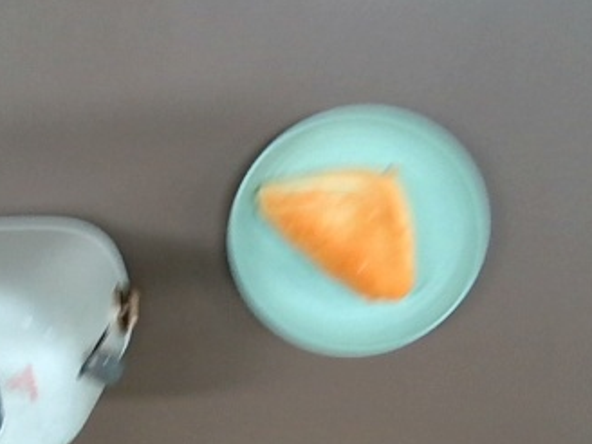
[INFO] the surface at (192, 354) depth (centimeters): 60
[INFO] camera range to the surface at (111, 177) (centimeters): 56
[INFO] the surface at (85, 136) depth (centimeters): 55
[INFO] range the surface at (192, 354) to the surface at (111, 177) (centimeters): 17
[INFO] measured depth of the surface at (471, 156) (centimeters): 56
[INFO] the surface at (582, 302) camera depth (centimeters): 59
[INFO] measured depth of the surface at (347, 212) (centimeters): 52
